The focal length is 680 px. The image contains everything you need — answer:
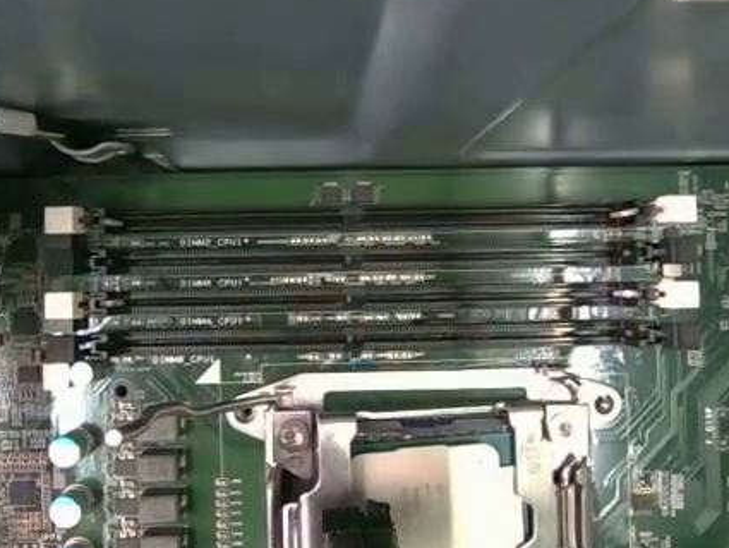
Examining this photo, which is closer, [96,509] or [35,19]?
[35,19]

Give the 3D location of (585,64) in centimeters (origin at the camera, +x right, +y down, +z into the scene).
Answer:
(3.4, -3.3, 10.8)

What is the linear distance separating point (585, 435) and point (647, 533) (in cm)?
3.3

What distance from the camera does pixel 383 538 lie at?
0.14 m

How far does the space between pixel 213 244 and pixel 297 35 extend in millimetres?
88

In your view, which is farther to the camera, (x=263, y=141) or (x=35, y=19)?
(x=263, y=141)

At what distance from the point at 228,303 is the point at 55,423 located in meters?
0.06

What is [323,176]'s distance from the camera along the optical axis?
0.581 feet

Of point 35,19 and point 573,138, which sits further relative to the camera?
point 573,138

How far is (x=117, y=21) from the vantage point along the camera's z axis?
3.54 inches

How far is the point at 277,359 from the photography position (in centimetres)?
17.6

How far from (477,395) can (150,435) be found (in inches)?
3.31

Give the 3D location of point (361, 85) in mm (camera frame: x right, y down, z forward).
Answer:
(-1, -33, 119)

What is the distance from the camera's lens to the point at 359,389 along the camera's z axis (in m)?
0.18

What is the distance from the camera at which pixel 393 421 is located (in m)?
0.17

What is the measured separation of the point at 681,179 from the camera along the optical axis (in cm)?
18.7

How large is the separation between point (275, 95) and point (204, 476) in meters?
0.10

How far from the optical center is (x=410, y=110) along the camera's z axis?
0.13 meters

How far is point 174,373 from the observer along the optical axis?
17.4 cm

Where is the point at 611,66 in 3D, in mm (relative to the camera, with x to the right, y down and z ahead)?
(38, -32, 109)

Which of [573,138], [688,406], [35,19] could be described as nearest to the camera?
[35,19]

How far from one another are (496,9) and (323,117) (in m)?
0.06

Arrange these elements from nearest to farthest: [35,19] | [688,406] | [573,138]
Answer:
1. [35,19]
2. [573,138]
3. [688,406]
